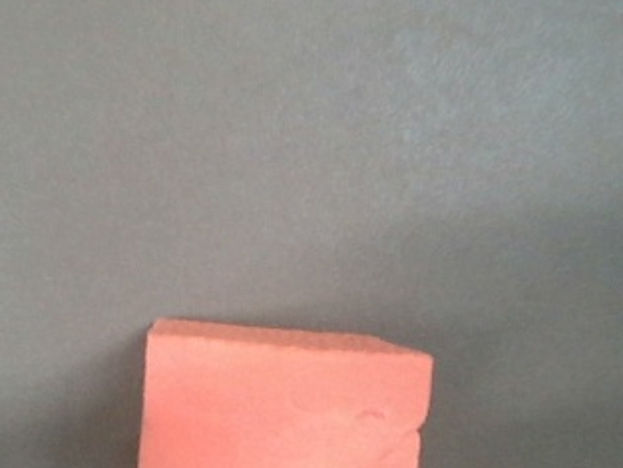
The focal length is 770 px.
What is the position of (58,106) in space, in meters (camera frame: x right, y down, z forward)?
(-0.069, -0.035, 0.206)

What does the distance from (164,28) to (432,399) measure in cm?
12.6

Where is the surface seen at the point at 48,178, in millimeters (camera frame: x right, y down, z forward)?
(-72, -15, 205)

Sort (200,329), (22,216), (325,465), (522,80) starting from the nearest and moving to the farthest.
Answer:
(325,465) → (200,329) → (22,216) → (522,80)

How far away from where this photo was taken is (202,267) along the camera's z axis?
0.21 m

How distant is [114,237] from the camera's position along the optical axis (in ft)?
0.68

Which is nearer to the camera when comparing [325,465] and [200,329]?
[325,465]

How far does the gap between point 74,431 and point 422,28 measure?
0.15 m

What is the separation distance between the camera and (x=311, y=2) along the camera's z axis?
218 mm

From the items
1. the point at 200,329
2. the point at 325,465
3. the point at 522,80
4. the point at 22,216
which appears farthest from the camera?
the point at 522,80

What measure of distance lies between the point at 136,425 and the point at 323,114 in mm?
100

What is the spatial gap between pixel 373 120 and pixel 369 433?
9.7cm

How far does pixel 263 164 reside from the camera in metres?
0.21

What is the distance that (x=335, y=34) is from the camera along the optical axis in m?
0.22

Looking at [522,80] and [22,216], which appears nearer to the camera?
[22,216]

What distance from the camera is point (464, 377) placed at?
0.716 feet

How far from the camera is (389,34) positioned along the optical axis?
22.1 centimetres

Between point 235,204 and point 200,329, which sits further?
point 235,204

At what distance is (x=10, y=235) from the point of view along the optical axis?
20.3 centimetres

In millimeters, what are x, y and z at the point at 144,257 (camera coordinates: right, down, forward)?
(-46, 7, 208)

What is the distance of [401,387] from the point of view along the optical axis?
0.15 meters

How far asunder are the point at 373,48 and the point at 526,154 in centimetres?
5.2
